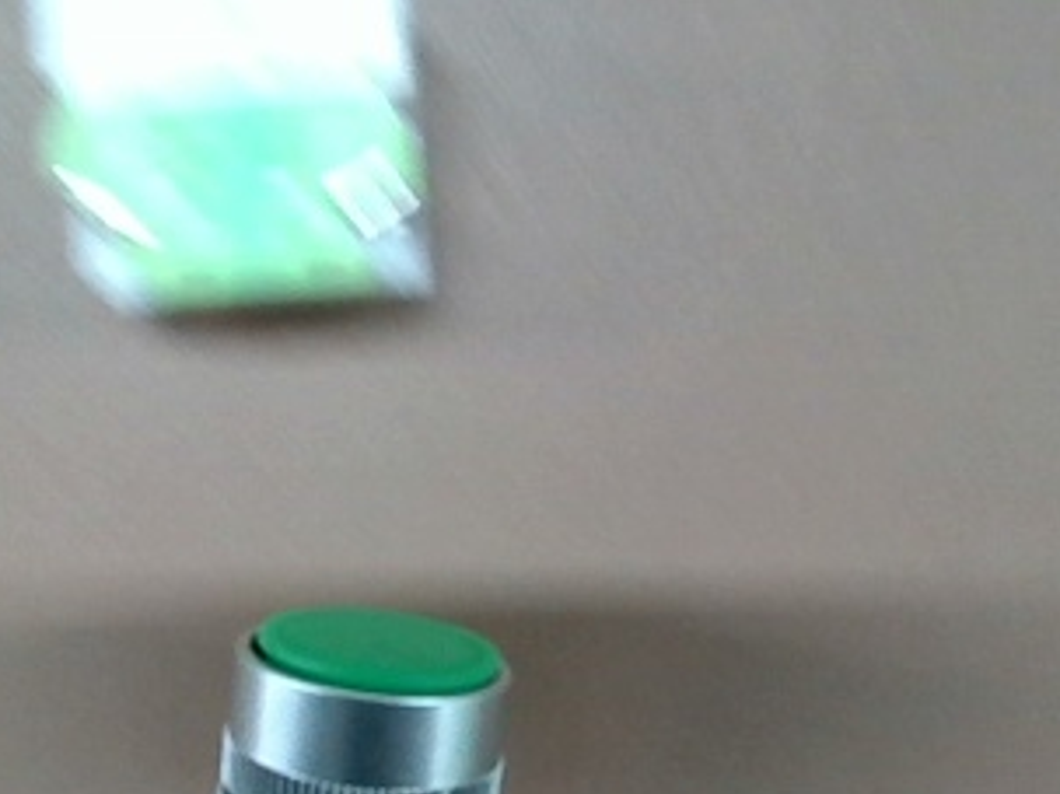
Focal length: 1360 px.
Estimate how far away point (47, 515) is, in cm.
17.4
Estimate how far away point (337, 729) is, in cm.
12.3
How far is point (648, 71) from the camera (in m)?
0.165
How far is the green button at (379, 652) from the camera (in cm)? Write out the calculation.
Real size ≈ 2.4 cm
Edge pixels: (260, 652), (498, 652)
Apparent size = 498 - 260 = 238 px
Depth = focal length * real size / apparent size = 1360 * 2.4 / 238 = 13.7 cm
